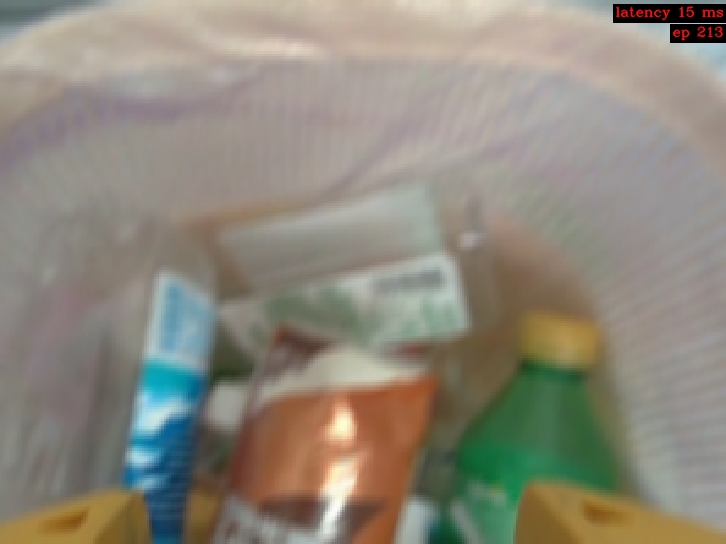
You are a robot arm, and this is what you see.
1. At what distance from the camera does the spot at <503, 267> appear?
27.2 cm.
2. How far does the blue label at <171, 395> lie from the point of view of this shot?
19.2 cm.
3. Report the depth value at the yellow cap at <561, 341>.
24.7 cm.
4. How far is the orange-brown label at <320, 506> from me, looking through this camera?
18.1 cm.
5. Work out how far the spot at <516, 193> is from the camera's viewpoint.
24.4 cm.
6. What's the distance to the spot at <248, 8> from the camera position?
17.3 cm.
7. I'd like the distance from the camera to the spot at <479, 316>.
26.8 cm.
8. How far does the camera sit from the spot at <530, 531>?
8.9 cm.
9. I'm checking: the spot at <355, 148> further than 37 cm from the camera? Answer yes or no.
No.
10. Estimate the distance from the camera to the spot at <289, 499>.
18.1 cm.
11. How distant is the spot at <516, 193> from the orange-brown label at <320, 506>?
13.6 cm.
